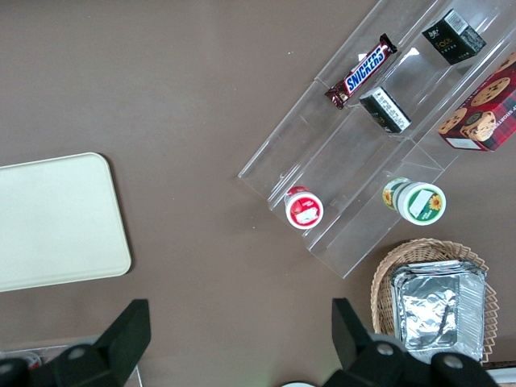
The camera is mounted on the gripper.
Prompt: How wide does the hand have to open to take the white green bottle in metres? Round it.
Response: ~0.05 m

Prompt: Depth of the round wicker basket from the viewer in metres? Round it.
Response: ~0.62 m

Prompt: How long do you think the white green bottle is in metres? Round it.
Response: ~0.08 m

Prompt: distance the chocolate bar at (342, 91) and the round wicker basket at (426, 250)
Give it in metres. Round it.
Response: ~0.36 m

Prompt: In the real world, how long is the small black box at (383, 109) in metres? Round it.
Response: ~0.07 m

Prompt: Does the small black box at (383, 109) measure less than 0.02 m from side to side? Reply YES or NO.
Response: NO

